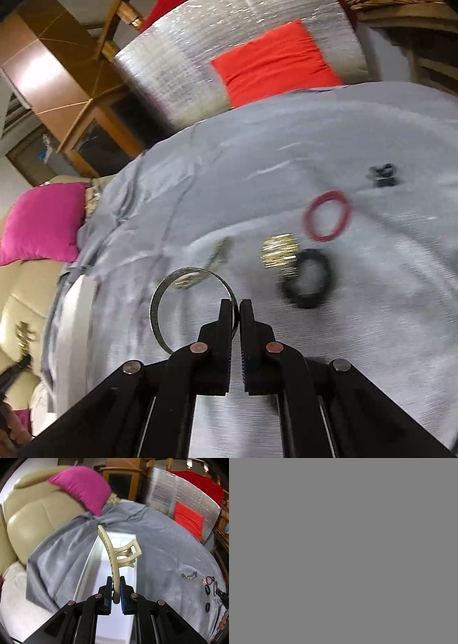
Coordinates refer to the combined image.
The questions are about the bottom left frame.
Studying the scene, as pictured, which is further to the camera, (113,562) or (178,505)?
(178,505)

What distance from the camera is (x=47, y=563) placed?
0.262m

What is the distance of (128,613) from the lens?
6.6cm

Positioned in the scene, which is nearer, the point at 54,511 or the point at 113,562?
the point at 113,562

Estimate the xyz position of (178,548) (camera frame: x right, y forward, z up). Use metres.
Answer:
(0.365, 0.408, 0.047)

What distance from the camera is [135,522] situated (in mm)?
540

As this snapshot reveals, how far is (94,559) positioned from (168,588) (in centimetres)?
26.3

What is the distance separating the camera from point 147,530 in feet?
1.579

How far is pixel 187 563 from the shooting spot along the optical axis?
1.079 feet

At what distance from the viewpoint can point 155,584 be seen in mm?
240

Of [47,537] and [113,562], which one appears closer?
[113,562]

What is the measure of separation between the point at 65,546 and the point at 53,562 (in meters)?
0.084

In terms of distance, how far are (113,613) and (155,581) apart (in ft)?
0.514

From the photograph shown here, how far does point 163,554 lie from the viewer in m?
0.340

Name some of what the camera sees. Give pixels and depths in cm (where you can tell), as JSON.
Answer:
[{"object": "white tray", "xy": [91, 561], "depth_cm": 28.4}, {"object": "hair clip", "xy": [114, 558], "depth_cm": 12.0}, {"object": "grey blanket", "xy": [164, 544], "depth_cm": 40.7}, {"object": "beige sofa", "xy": [35, 518]}]

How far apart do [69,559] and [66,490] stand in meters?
0.382

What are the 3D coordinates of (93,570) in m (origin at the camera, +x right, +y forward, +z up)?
(-0.064, 0.263, -0.044)

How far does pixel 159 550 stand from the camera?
0.356m
